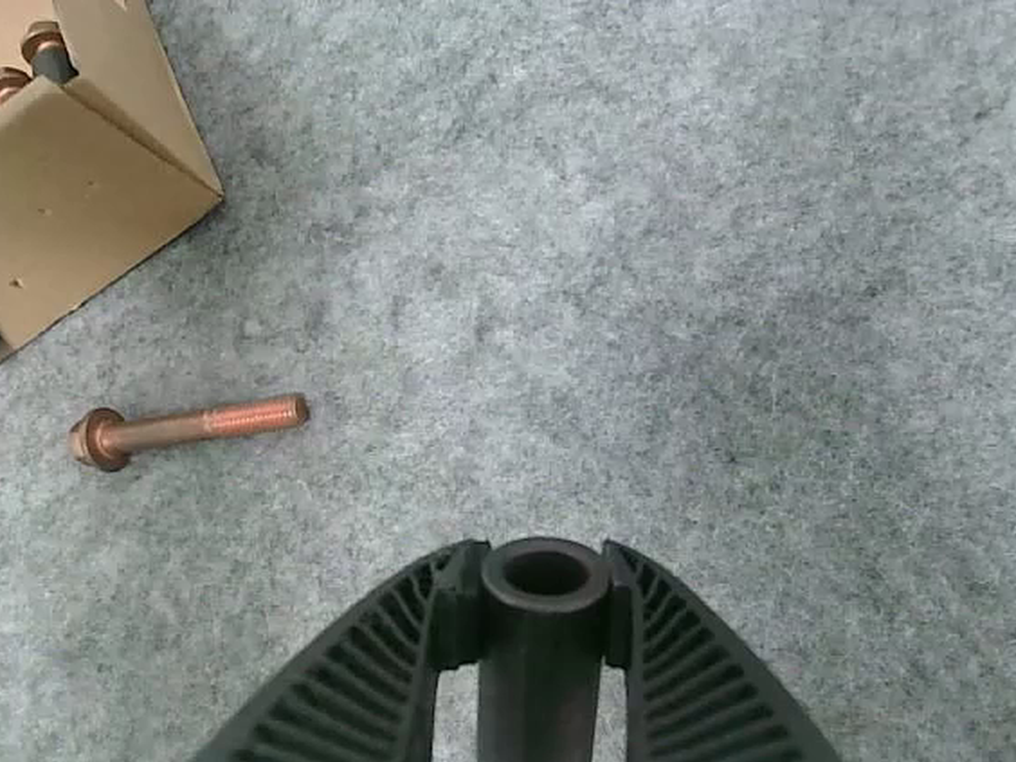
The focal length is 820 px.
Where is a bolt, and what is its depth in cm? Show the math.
Location: (184, 429)
Edge pixels: (71, 442), (299, 426)
Apparent size = √((299 - 71)² + (442 - 426)²) = 229 px
Actual size ≈ 7.3 cm
Distance from the camera = focal length × actual size / apparent size = 820 × 7.3 / 229 = 26.1 cm
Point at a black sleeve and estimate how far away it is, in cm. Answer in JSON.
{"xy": [535, 658], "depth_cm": 11.8}
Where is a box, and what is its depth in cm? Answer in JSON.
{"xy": [78, 145], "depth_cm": 23.0}
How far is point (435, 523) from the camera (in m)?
0.232
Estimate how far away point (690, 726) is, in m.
0.091
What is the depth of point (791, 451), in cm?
20.9
